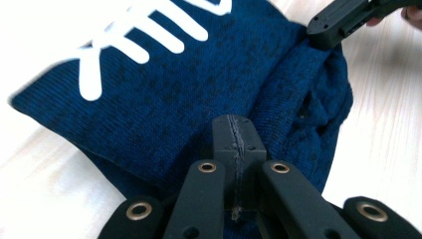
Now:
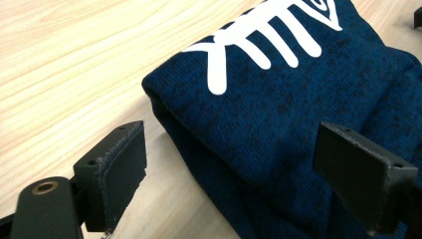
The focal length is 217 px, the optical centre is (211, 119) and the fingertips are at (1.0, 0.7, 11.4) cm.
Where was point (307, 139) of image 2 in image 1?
[201, 121]
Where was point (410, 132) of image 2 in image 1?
[291, 97]
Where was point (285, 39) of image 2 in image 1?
[167, 28]
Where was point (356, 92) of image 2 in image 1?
[245, 69]
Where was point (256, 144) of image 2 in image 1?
[139, 139]
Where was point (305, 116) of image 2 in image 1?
[196, 98]
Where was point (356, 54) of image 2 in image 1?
[241, 34]
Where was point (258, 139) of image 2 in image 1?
[141, 135]
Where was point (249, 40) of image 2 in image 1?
[126, 37]
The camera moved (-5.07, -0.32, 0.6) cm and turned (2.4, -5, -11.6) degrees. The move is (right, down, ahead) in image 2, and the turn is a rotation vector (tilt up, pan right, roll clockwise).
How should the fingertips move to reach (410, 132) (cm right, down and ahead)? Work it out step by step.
Match in image 1: (291, 97)
Lens distortion: small
With the camera's turn undone = (291, 97) rotated by (-2.4, 5, 11.6) degrees = (315, 124)
Disparity in x = 315 - 410 = -95 px
Pixels from centre = 315 - 211 = 104 px
Depth = (focal length × move right - pixels from centre × move ahead) / disparity = (217 × (-5.07) - 104 × 0.6) / (-95) = (-1100.19 - 62.4) / (-95) = -1162.59 / (-95) = 12.2 cm
Right of the camera = (x - centre x) × depth / focal length = (410 - 211) × 12.2 / 217 = 11.2 cm
Down from the camera = (y - centre y) × depth / focal length = (132 - 119) × 12.2 / 217 = 0.7 cm
From the fingertips = (right, down, depth) - fingertips = (11.2, 0.7, 12.2) - (1.0, 0.7, 11.4) = (10.2, 0.0, 0.8) cm
Between the fingers? no
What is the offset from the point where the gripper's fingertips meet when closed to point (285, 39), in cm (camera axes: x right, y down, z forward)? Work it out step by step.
Match in image 1: (167, 28)
Lens distortion: small
With the camera's turn undone = (167, 28) rotated by (-2.4, 5, 11.6) degrees = (205, 34)
Disparity in x = 205 - 285 = -80 px
Pixels from centre = 205 - 211 = -6 px
Depth = (focal length × move right - pixels from centre × move ahead) / disparity = (217 × (-5.07) - (-6) × 0.6) / (-80) = (-1100.19 - (-3.6)) / (-80) = -1096.59 / (-80) = 13.7 cm
Right of the camera = (x - centre x) × depth / focal length = (285 - 211) × 13.7 / 217 = 4.7 cm
Down from the camera = (y - centre y) × depth / focal length = (39 - 119) × 13.7 / 217 = -5.1 cm
From the fingertips = (right, down, depth) - fingertips = (4.7, -5.1, 13.7) - (1.0, 0.7, 11.4) = (3.7, -5.8, 2.3) cm
Between the fingers? no
